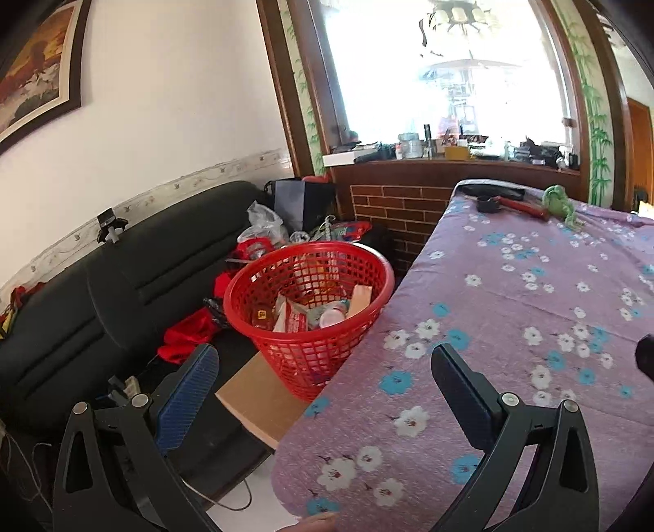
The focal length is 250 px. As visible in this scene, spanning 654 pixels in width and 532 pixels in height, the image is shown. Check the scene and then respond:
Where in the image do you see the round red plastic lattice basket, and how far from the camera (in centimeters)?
[309, 295], 40.7 centimeters

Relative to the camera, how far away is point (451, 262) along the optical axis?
33.1cm

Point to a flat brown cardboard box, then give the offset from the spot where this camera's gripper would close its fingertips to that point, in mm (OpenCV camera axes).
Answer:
(261, 402), offset (-101, 171, 221)

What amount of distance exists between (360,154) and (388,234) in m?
0.395

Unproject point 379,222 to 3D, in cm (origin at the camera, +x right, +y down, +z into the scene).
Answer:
(26.3, -24.5, 118.6)

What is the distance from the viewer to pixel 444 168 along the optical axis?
2.745 feet

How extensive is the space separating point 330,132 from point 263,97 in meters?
0.618

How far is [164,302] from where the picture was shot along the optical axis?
2.795ft

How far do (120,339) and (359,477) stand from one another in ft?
3.190

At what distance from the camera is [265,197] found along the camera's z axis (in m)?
1.250

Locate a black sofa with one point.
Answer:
[102, 286]

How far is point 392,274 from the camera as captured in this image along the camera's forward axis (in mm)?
281

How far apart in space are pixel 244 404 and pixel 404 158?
103.7 cm

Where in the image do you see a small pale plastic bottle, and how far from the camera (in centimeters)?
[333,315], 30.0 centimeters

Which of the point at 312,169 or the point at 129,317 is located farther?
the point at 312,169

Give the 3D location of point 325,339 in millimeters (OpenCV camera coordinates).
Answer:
(0, 65, 236)

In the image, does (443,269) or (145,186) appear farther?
(145,186)

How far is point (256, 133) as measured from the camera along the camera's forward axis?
54.67 inches

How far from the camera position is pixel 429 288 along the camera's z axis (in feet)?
0.943

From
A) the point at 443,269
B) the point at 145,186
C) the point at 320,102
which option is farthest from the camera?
the point at 320,102

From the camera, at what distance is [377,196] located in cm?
112.7

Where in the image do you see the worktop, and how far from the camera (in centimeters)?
(510, 327), 20.4 centimeters
